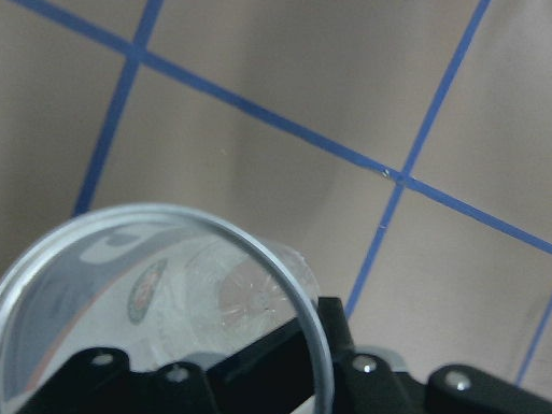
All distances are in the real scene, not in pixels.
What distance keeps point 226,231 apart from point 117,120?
0.193 metres

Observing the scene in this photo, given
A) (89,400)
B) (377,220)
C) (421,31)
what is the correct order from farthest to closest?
(377,220)
(421,31)
(89,400)

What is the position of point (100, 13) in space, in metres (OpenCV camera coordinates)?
(-0.108, -0.119, 0.308)

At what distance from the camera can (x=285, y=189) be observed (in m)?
0.392

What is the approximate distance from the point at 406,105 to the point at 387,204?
0.277 ft

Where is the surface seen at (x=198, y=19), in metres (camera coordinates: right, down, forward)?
(-0.051, -0.123, 0.331)

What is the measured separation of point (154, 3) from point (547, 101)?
1.205 ft

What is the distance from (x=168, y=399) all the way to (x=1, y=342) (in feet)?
0.256

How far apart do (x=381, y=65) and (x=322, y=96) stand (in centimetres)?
5.6

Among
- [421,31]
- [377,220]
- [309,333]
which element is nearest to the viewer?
[309,333]

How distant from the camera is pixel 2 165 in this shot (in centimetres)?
31.1

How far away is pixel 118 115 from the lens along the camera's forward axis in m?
0.329

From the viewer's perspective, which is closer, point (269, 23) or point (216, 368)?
point (216, 368)

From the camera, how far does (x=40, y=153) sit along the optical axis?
1.041 ft

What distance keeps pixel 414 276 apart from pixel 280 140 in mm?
194

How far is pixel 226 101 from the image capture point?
0.354 m

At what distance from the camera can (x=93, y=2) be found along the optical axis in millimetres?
305

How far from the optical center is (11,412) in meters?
0.095

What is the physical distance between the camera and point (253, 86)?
14.11 inches

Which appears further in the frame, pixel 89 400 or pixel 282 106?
pixel 282 106

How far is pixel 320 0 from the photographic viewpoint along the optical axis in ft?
1.179

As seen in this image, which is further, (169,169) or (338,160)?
(338,160)

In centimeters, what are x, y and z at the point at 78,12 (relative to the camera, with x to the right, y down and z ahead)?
(-12.0, -11.8, 30.3)
